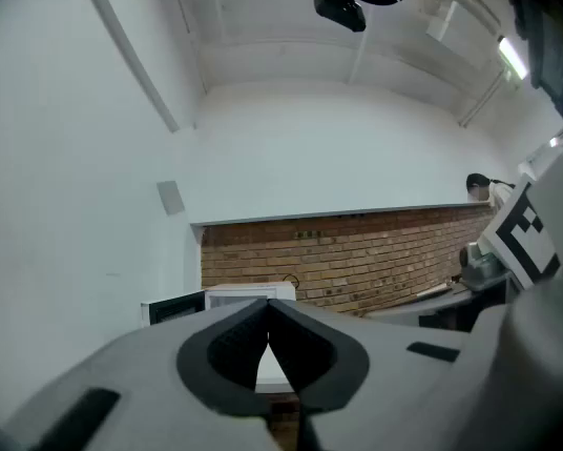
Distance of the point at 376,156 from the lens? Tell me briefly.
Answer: 115.5 cm, roughly.
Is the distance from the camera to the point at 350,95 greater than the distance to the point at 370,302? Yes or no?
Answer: Yes.
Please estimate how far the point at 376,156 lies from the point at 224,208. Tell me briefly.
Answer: approx 126.5 cm
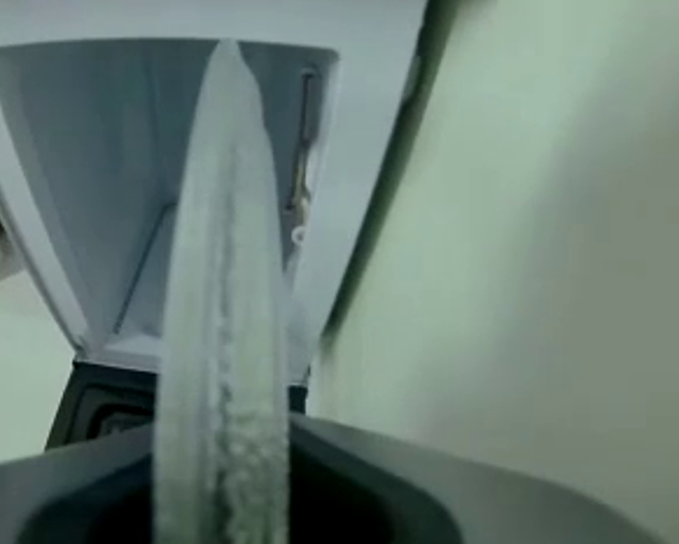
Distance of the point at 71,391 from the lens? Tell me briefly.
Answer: 26.6 cm, roughly.
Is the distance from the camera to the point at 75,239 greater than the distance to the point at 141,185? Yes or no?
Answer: No.
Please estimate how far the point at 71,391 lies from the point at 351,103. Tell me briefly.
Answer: approx 34.2 cm
